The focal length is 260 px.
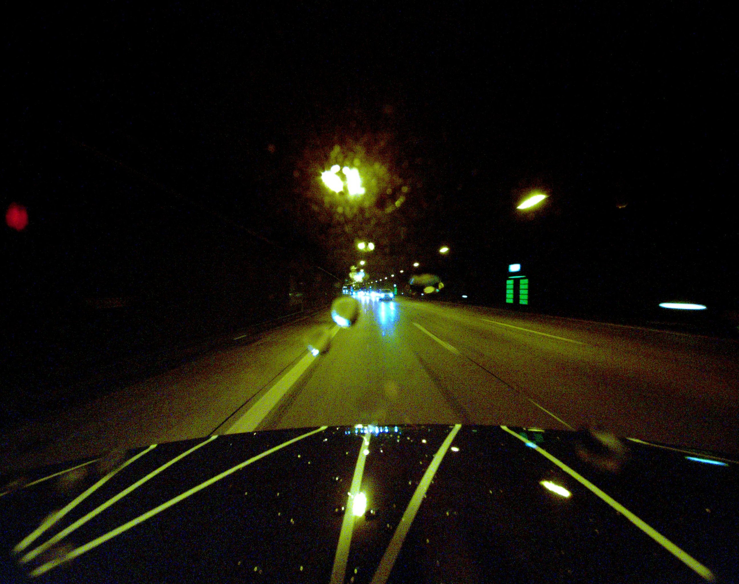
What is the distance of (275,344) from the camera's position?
8.95 meters

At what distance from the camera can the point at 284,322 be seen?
1414 centimetres

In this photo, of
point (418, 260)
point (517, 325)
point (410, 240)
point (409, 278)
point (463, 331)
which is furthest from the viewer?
point (409, 278)

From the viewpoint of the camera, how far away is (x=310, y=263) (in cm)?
2148

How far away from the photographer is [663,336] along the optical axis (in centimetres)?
855

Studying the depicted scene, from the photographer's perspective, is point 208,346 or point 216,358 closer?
point 216,358

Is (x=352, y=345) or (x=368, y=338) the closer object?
(x=352, y=345)

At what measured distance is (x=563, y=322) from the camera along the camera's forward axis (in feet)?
40.5

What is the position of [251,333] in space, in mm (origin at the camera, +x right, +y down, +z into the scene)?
(-4853, 1562, 10524)

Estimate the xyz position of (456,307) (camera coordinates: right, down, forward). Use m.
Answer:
(7.99, 1.18, 24.14)

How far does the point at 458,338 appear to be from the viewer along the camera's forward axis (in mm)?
8999

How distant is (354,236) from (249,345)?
9351 mm

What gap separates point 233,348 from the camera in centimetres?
803

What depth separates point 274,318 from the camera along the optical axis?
14.3 meters

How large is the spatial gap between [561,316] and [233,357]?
50.2 ft

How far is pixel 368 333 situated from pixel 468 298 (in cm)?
2043

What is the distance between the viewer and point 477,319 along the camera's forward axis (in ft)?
47.4

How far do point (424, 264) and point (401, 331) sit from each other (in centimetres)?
2256

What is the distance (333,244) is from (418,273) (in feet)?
99.1

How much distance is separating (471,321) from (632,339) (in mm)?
6267

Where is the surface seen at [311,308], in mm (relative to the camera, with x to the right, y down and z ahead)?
(-5404, 1184, 23437)

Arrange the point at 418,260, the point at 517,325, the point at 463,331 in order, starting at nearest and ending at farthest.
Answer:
the point at 463,331 → the point at 517,325 → the point at 418,260

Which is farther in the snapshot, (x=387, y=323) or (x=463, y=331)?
(x=387, y=323)
